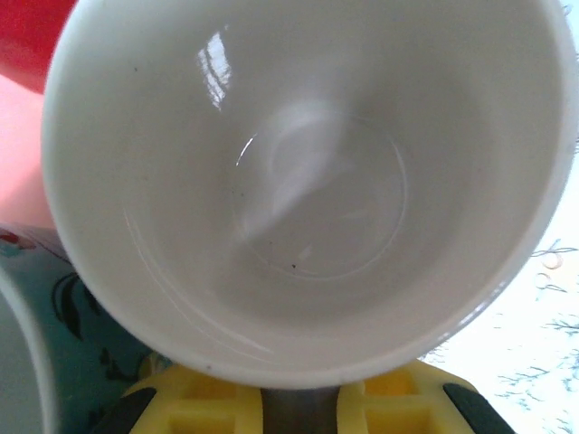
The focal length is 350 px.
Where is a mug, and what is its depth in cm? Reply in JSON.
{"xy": [308, 181], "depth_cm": 12.1}
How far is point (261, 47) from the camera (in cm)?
9.4
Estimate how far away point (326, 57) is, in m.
0.098
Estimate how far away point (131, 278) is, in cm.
6.4
